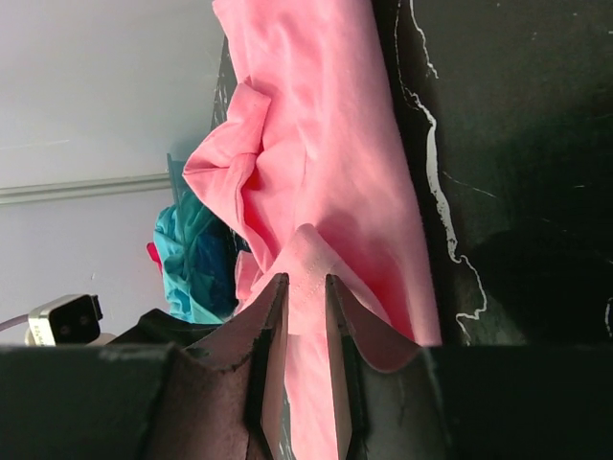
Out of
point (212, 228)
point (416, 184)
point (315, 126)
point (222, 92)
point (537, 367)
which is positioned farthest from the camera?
point (212, 228)

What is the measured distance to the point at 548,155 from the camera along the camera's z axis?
94 millimetres

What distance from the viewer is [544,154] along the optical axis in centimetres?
9.4

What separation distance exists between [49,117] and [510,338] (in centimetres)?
64.4

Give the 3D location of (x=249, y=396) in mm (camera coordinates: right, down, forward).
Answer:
(-13, 33, 77)

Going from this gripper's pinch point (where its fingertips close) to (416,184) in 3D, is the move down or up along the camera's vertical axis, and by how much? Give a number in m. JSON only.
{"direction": "up", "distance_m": 0.039}

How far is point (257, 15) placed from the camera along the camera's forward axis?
0.652ft

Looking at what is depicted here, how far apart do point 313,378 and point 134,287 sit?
708mm

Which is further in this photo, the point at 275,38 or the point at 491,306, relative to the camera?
the point at 275,38

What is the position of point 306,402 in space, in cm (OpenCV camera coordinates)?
(-0.3, 11.9, 26.3)

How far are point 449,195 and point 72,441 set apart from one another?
0.12m

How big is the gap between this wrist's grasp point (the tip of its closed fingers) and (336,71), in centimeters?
8.6

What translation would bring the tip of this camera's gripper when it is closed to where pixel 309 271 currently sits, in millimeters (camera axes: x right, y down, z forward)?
(2, -4, 7)

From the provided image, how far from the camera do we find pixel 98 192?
828 millimetres

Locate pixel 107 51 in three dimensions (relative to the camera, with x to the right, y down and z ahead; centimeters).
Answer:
(-23.7, -21.4, 43.4)

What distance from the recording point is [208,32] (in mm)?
443

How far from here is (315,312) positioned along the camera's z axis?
16.5 centimetres

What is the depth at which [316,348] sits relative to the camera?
0.760 feet

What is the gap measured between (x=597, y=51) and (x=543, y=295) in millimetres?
60

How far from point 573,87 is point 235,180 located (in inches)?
7.78

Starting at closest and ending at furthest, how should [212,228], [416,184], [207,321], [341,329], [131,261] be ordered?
[341,329], [416,184], [207,321], [212,228], [131,261]

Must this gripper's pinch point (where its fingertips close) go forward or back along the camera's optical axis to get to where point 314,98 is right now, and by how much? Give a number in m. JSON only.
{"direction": "forward", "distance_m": 0.041}

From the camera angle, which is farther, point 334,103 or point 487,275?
point 334,103

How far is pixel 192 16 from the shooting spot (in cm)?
41.3

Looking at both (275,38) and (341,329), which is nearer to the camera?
(341,329)

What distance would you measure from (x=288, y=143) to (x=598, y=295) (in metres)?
0.17

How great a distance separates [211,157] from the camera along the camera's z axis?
0.906ft
